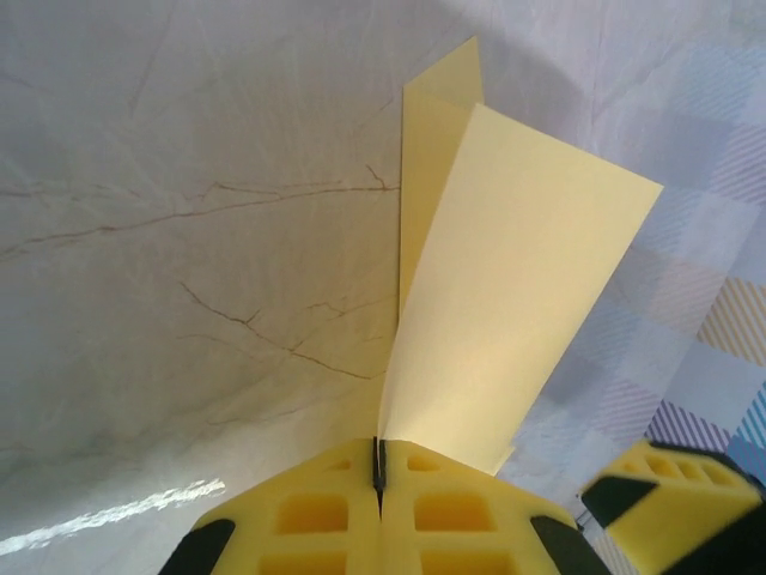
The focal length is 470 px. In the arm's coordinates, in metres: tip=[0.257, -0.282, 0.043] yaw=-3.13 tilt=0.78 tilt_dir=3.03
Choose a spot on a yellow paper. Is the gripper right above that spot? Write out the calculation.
Yellow paper: pixel (439, 98)
Spot straight below the gripper: (300, 401)
Error right in the image ≈ 0.041 m
Error up in the image ≈ 0.061 m
Image right, in the arm's axes = (cos(yaw), sin(yaw)) = (cos(-3.13), sin(-3.13)) = (-1.000, -0.012)
Image up, in the arm's axes = (-sin(yaw), cos(yaw)) = (0.012, -1.000)
Move = error right * image right + error up * image up = 0.041 * (-1.000, -0.012) + 0.061 * (0.012, -1.000) = (-0.040, -0.061) m
New position = tip + move = (0.257, -0.282) + (-0.040, -0.061) = (0.217, -0.343) m
Length of the move = sqrt((-0.040)^2 + (-0.061)^2) = 0.073 m
Lined up (within 0.02 m)? 0.073 >= 0.02, so no
